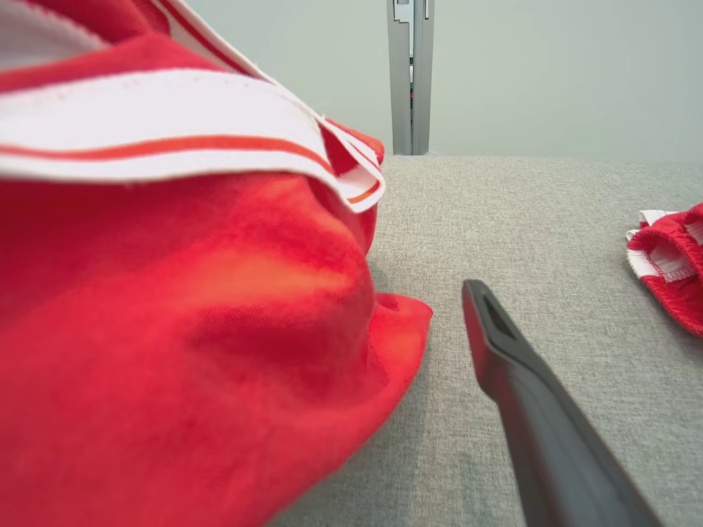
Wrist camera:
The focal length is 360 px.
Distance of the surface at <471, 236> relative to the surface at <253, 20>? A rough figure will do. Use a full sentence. The real-world distance between the surface at <253, 20> and the surface at <471, 236> is approximately 539 mm.
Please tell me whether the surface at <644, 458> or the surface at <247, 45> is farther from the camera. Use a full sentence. In this photo, of the surface at <644, 458> and the surface at <247, 45>, the more distant one is the surface at <247, 45>.
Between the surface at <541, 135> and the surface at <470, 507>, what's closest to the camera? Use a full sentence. Of the surface at <541, 135> and the surface at <470, 507>, the one in front from the camera's view is the surface at <470, 507>.
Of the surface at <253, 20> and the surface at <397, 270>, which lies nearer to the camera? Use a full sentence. When the surface at <253, 20> and the surface at <397, 270> are compared by distance to the camera, the closer is the surface at <397, 270>.
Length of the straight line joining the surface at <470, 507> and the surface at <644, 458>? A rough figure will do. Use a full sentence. The segment joining the surface at <470, 507> and the surface at <644, 458> has a length of 75 mm.
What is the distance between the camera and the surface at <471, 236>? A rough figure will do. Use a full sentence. The camera depth at the surface at <471, 236> is 244 mm.
